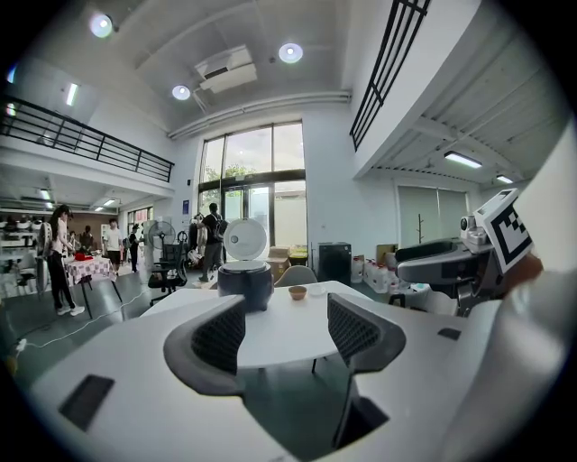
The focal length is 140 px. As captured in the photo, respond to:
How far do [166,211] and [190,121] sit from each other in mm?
3451

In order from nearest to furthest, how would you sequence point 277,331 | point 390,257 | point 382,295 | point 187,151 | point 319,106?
point 277,331 → point 382,295 → point 390,257 → point 319,106 → point 187,151

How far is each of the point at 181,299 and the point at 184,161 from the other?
17.925ft

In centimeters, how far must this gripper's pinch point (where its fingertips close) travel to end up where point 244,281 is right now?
54.7

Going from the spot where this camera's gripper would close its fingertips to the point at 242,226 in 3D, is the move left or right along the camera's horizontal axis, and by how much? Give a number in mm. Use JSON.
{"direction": "left", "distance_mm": 298}

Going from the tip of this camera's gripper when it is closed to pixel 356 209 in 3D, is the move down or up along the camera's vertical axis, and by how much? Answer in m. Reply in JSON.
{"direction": "up", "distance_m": 0.528}

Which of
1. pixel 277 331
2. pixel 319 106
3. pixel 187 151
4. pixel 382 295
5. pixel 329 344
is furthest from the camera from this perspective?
pixel 187 151

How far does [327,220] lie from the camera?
334.9cm

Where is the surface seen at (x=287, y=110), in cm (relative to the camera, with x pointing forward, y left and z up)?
(348.3, -0.2, 367.2)

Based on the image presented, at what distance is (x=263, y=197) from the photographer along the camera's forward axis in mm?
3895

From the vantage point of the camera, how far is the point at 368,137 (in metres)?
2.052

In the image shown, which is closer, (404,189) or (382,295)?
(382,295)

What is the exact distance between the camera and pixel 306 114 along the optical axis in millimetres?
3458

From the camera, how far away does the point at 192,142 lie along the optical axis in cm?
403.2

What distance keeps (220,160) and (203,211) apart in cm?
186.2

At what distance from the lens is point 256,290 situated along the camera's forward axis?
0.597 meters

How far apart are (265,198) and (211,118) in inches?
133.33

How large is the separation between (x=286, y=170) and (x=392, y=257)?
11.652 feet

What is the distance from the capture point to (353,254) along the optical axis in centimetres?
323.4

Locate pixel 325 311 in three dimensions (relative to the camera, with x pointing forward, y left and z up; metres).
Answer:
(0.612, -0.190, -0.418)

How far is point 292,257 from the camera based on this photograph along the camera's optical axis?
3146mm

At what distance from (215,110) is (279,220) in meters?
4.315

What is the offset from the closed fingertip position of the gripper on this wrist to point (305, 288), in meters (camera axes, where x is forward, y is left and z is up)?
(0.685, -0.103, -0.313)

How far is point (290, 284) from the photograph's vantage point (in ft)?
4.157

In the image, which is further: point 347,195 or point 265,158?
point 265,158

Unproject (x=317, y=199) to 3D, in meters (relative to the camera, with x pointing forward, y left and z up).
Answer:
(3.398, -0.781, 0.731)

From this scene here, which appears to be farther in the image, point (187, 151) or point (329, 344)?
point (187, 151)
